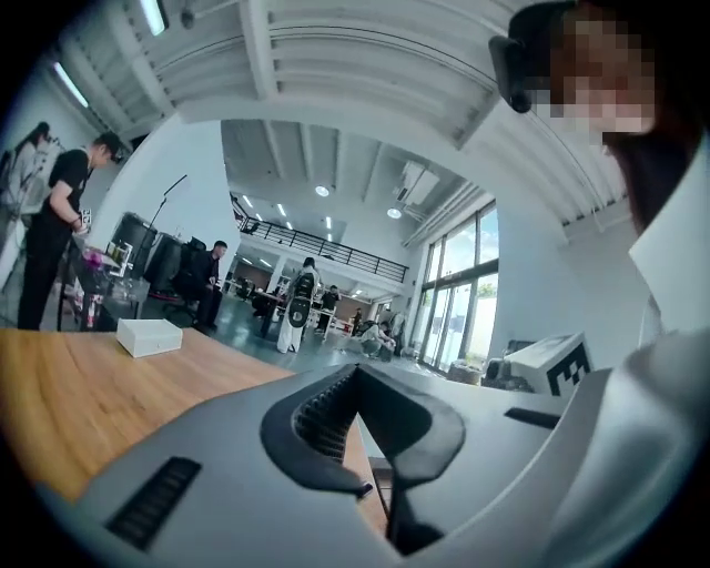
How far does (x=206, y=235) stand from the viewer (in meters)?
3.131

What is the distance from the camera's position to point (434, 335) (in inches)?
183.95

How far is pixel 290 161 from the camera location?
19.190ft

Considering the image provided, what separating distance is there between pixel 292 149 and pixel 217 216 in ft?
13.625

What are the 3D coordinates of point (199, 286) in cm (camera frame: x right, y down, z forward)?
(-206.0, 3.0, 177.0)

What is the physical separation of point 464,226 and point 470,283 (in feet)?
6.686

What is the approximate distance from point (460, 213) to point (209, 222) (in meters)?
6.725

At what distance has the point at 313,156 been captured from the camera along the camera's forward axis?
5556 mm

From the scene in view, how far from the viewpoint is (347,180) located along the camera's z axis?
626.9cm

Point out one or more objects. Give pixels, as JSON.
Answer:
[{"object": "white box", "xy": [149, 335]}]

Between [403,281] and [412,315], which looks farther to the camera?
[403,281]

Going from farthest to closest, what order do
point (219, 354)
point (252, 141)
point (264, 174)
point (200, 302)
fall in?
point (264, 174) → point (252, 141) → point (200, 302) → point (219, 354)

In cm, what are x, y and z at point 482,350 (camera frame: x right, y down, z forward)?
(263.3, 135.3, 285.0)

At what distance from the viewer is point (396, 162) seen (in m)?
4.863

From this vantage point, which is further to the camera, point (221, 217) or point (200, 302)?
point (221, 217)

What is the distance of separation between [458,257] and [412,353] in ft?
10.994

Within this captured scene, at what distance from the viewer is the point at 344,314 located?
7.187m

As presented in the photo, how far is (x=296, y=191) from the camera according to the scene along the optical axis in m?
6.837
